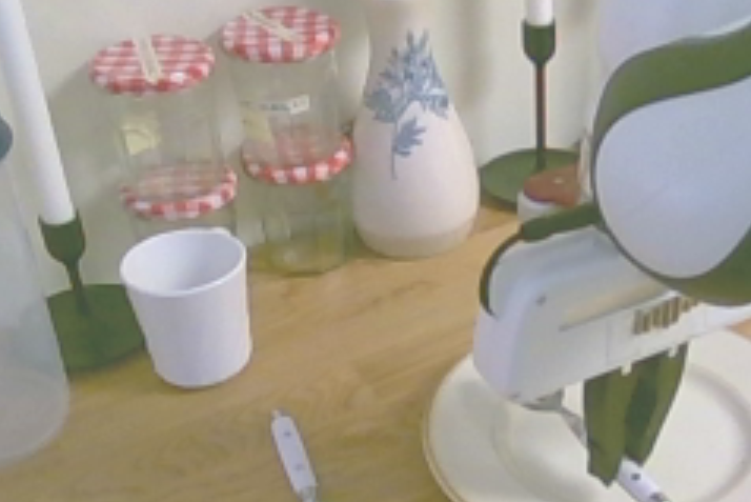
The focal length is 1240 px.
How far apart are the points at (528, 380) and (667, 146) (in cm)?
20.6
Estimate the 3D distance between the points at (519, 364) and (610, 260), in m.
0.068
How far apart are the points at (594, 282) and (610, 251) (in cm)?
1.7
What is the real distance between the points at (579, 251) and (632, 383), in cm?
11.1
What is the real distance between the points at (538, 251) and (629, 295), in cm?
6.3
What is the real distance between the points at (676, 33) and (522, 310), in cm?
14.7
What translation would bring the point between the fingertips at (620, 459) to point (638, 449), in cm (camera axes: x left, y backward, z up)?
-1.0, 1.4, 0.6
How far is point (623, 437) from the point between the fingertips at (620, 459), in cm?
3.5
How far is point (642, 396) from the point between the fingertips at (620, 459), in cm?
5.2
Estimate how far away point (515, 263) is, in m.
0.592
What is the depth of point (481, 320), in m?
0.622
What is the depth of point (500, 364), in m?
0.616
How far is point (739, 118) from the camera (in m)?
0.424
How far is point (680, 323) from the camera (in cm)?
66.4
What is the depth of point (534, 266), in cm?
59.1
